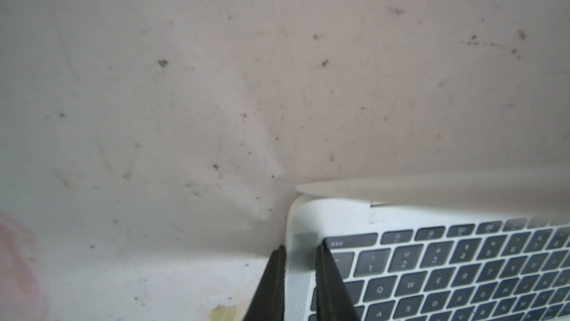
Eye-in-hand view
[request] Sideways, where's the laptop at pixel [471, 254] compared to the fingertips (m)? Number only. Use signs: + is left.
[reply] -0.094
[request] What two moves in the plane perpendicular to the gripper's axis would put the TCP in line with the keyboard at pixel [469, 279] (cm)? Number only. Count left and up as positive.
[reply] [-10.2, -4.1]
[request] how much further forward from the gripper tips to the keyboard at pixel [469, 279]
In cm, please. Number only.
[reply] 1.8
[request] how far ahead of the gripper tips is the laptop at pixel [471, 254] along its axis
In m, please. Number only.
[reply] 0.017
